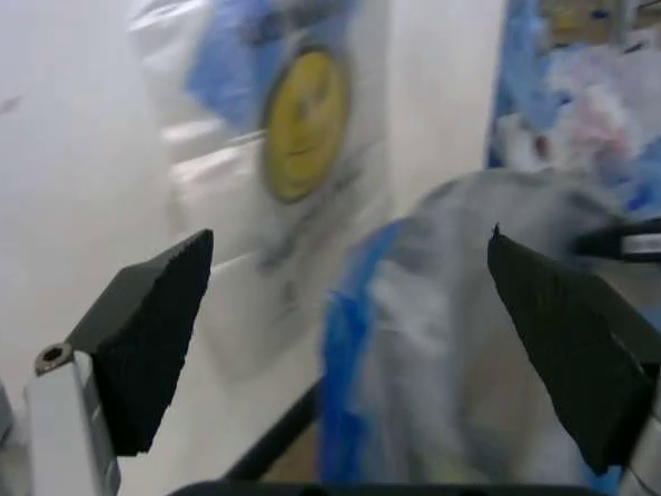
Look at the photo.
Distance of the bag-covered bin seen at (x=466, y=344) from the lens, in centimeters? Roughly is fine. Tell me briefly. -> Looks like 21 cm.
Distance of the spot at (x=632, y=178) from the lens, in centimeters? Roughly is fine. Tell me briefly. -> Looks like 77 cm.
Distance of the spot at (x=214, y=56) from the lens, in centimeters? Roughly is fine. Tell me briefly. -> Looks like 30 cm.
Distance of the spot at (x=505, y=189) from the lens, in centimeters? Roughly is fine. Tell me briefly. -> Looks like 27 cm.
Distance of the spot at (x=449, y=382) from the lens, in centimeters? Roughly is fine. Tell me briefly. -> Looks like 20 cm.
